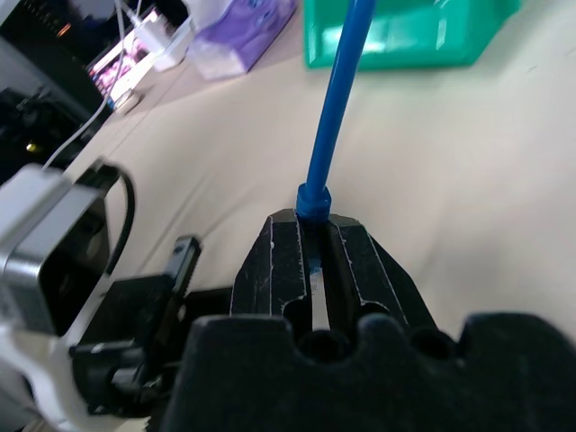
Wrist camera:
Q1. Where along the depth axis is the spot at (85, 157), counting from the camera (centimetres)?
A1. 57.6 cm

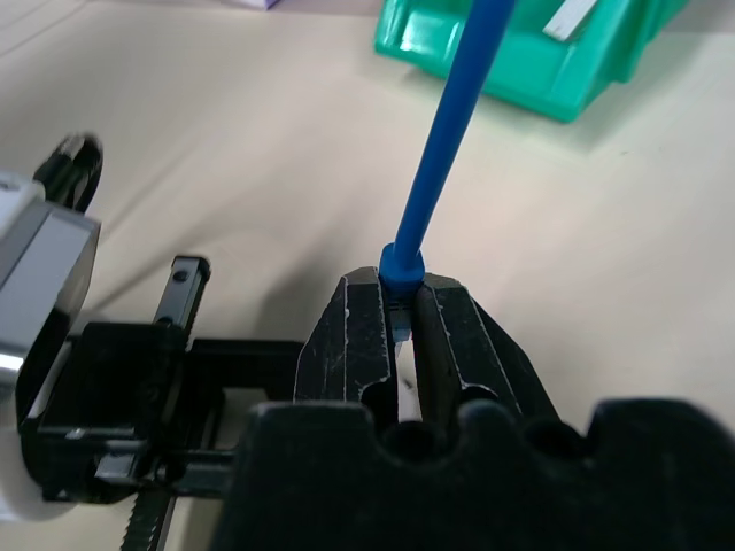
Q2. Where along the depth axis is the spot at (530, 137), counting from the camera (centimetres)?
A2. 22.5 cm

